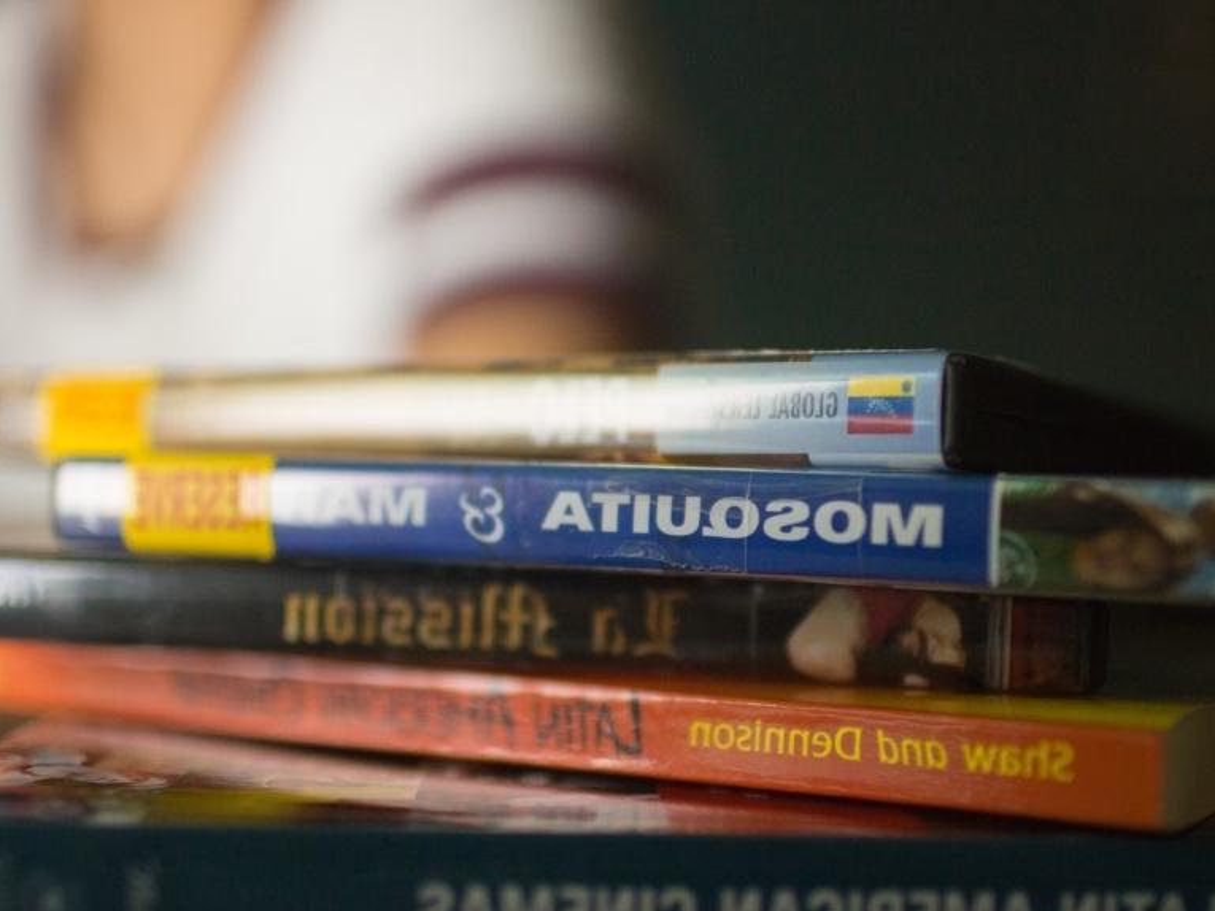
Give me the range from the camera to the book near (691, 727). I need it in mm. 279mm
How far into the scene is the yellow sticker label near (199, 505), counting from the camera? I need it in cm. 30.0cm
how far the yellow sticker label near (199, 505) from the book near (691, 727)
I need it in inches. 3.4in
